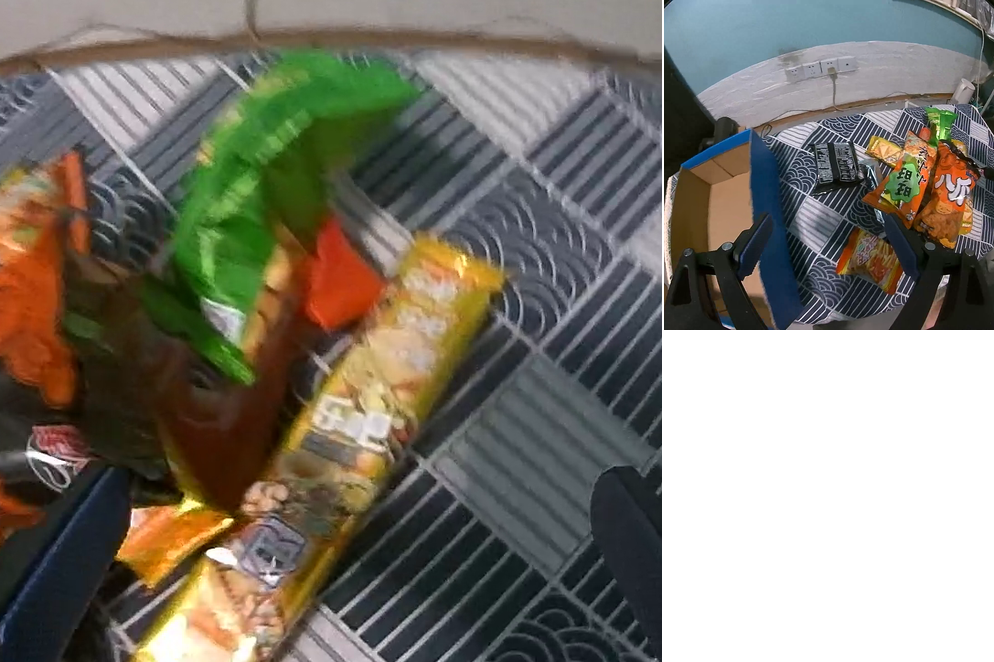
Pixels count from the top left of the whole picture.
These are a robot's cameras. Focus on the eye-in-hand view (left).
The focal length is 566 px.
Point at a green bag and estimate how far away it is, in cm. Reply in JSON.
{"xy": [275, 180], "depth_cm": 19.5}
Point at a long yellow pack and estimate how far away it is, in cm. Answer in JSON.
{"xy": [329, 473], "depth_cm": 19.5}
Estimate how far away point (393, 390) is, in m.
0.209
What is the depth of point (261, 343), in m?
0.204
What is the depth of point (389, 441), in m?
0.201
